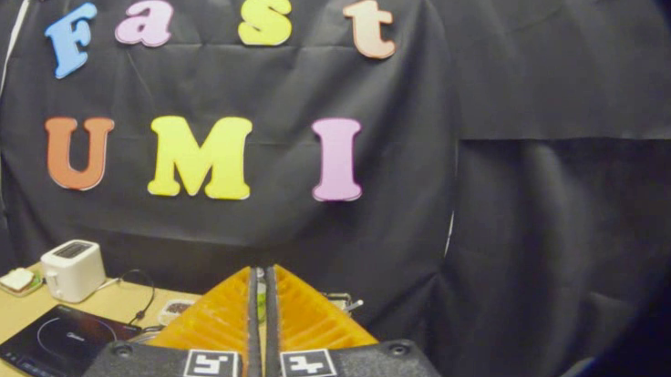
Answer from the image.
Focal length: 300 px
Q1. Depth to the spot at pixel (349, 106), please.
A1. The depth is 38 inches.

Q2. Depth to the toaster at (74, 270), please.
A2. The depth is 21 inches.

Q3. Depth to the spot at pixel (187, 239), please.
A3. The depth is 35 inches.

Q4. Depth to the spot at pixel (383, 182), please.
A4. The depth is 40 inches.

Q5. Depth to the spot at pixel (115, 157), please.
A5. The depth is 31 inches.

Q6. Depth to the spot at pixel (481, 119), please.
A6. The depth is 35 inches.

